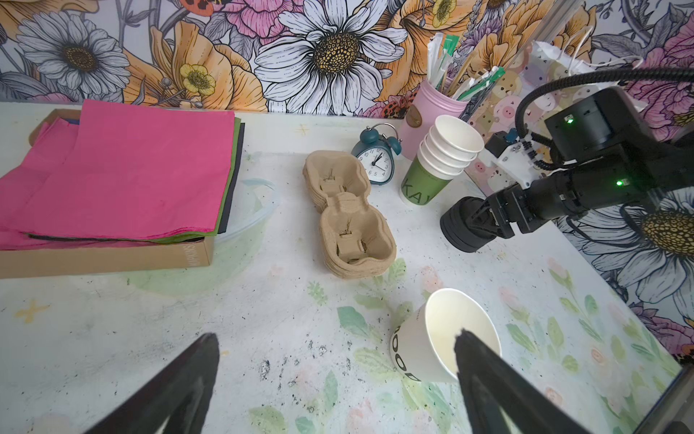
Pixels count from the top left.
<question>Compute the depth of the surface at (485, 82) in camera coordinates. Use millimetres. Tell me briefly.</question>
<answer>The surface at (485, 82) appears at a camera distance of 454 millimetres.</answer>
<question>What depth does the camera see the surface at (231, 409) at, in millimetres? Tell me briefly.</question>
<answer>The surface at (231, 409) sits 252 millimetres from the camera.</answer>
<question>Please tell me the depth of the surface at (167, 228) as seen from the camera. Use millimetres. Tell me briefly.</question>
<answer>Relative to the camera, the surface at (167, 228) sits at a depth of 279 millimetres.</answer>
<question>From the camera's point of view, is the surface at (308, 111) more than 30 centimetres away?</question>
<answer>yes</answer>
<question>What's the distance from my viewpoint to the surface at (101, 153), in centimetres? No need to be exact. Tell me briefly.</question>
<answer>From the lens, the surface at (101, 153) is about 32 centimetres away.</answer>
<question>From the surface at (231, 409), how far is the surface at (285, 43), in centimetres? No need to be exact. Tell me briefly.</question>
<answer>Measured in 3D, the distance from the surface at (231, 409) to the surface at (285, 43) is 55 centimetres.</answer>
